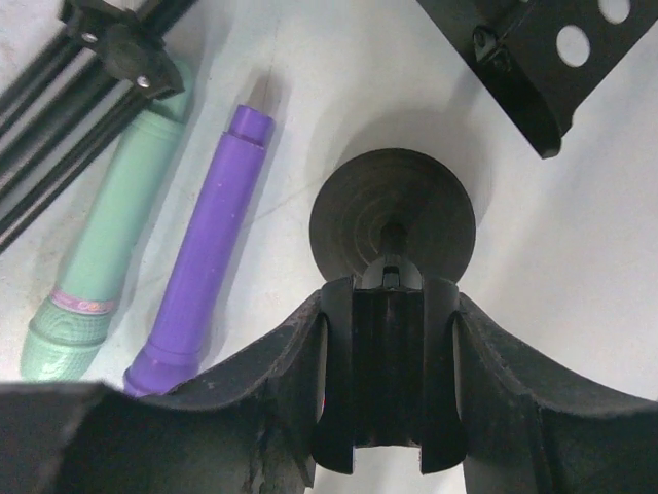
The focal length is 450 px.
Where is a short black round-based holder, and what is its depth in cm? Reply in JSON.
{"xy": [393, 185], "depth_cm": 30.6}
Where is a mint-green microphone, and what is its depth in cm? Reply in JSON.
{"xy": [69, 324], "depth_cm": 28.7}
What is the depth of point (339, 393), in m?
0.12
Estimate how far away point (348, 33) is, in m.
0.30
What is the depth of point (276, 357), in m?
0.09
